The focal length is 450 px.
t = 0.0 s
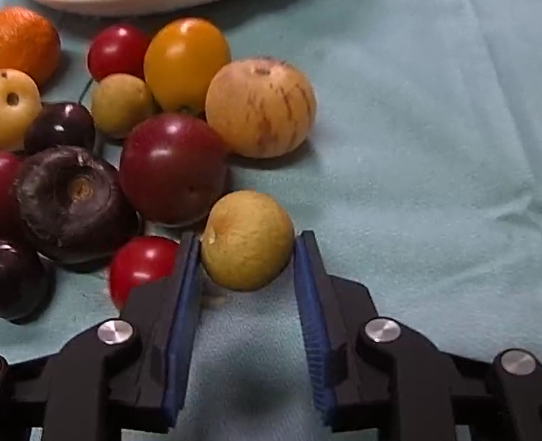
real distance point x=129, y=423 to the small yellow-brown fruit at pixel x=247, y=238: 5.7 cm
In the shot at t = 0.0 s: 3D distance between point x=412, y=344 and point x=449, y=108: 13.1 cm
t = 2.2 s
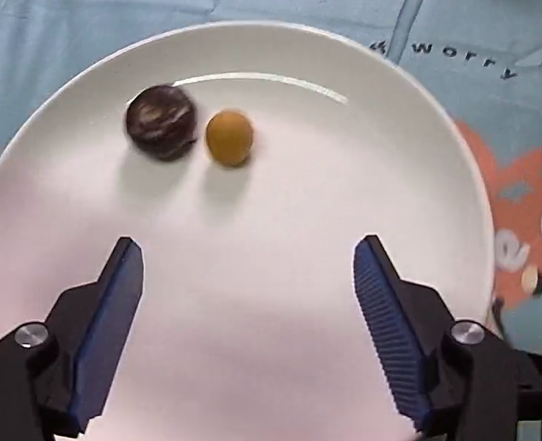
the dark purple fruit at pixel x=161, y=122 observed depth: 22.9 cm
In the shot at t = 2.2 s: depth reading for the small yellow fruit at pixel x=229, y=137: 22.5 cm
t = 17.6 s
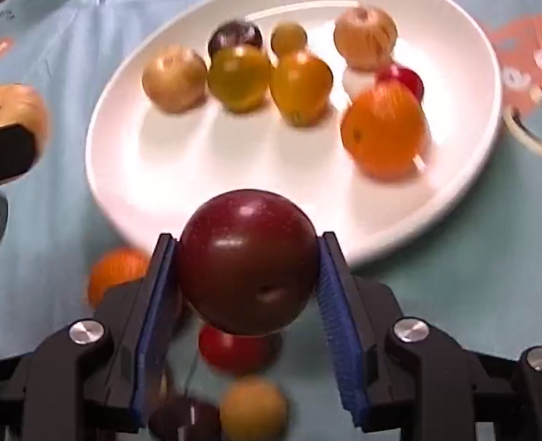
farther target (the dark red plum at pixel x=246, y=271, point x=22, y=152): Point x=22, y=152
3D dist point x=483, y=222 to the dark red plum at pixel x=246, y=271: 15.0 cm
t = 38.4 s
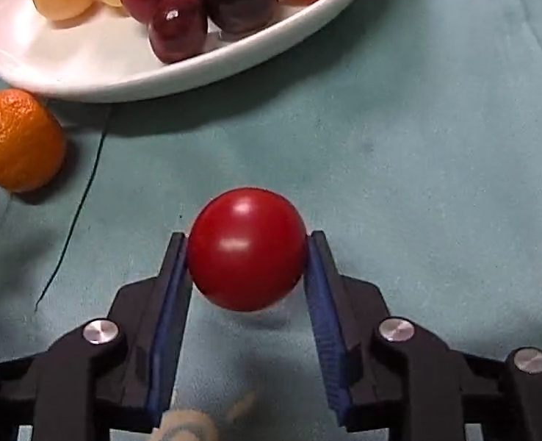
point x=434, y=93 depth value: 16.8 cm
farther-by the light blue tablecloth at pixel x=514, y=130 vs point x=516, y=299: 2.7 cm
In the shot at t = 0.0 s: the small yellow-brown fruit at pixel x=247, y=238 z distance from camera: 11.4 cm
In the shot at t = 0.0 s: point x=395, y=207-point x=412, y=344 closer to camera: Point x=412, y=344
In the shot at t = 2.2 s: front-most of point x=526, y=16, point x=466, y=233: Point x=466, y=233
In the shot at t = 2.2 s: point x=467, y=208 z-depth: 18.8 cm
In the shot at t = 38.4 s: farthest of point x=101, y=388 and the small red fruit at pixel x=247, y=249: The small red fruit at pixel x=247, y=249
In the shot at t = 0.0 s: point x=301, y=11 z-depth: 21.7 cm
